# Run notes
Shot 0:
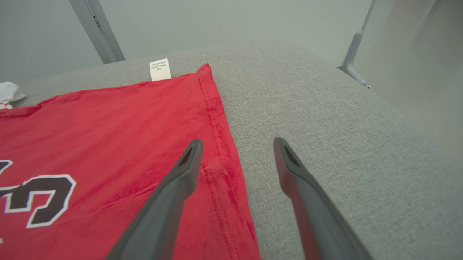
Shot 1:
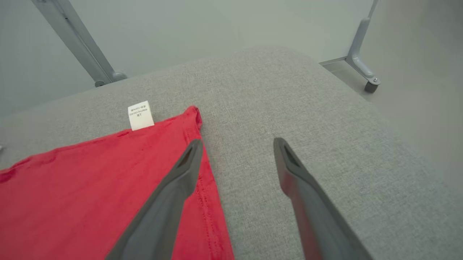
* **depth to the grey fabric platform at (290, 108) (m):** 0.234
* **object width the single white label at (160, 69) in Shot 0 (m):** 0.027
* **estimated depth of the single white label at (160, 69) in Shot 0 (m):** 0.246
